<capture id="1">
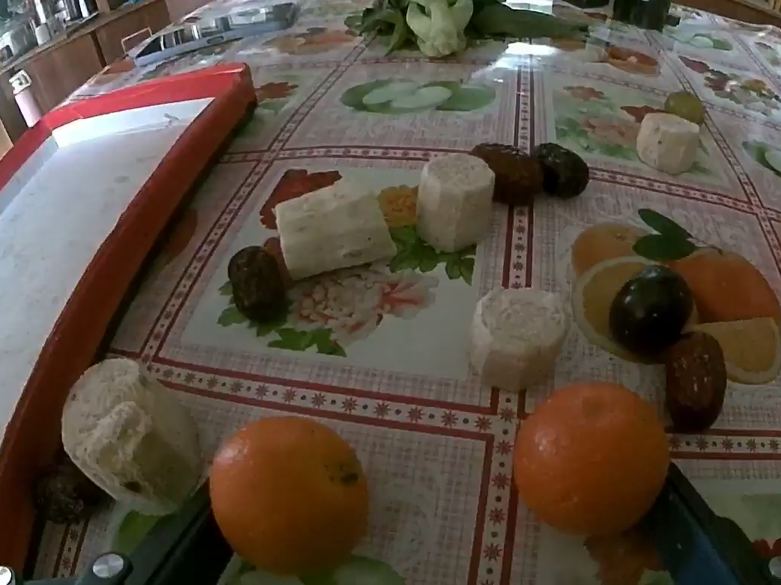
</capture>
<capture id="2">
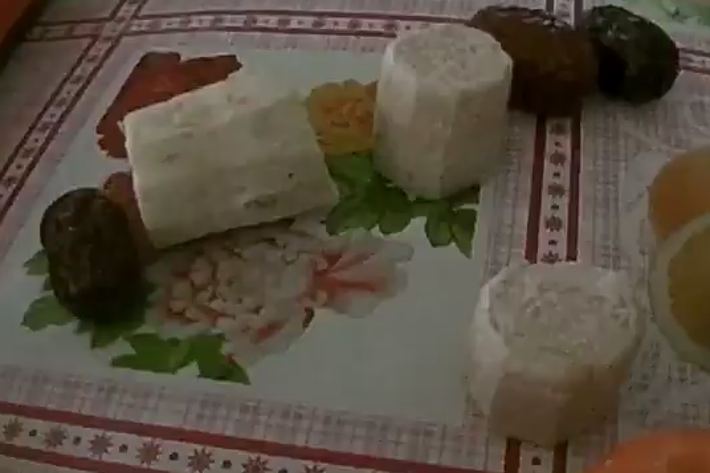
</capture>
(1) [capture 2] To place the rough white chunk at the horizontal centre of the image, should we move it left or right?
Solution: Left.
